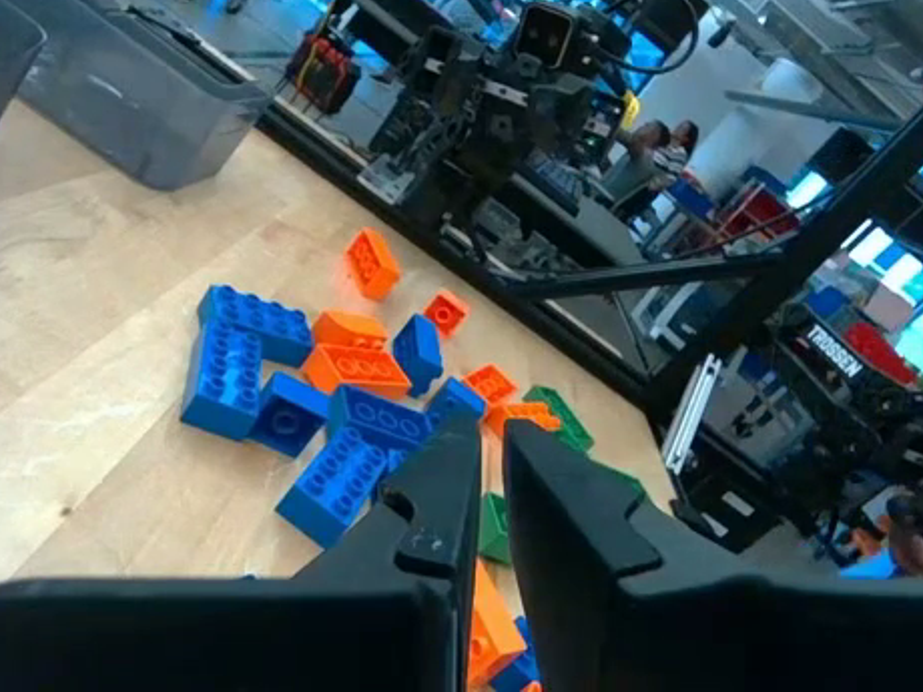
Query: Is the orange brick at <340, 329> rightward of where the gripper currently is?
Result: no
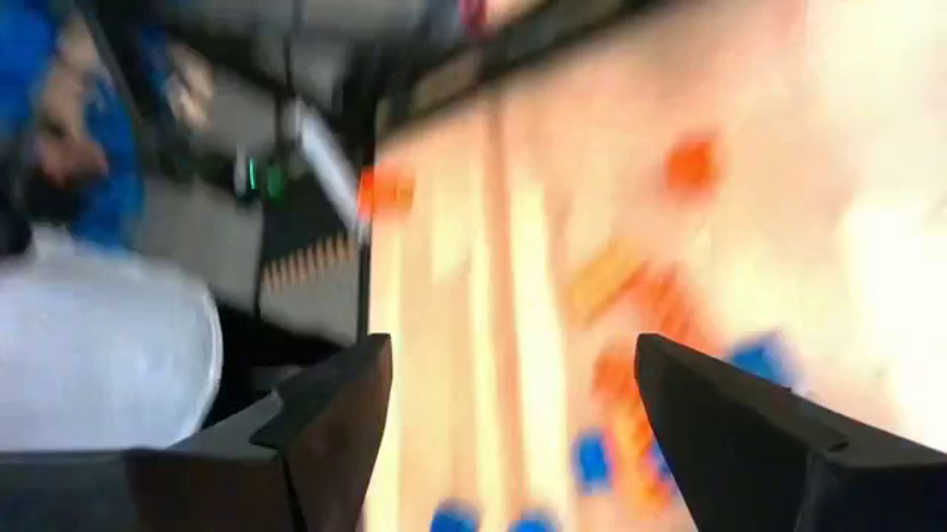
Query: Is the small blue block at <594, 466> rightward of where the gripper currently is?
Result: yes
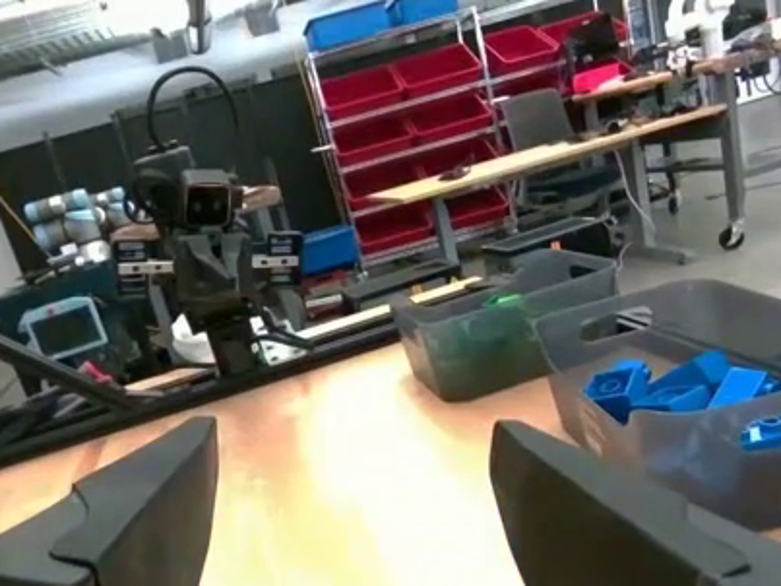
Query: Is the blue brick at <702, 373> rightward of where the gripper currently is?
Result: yes
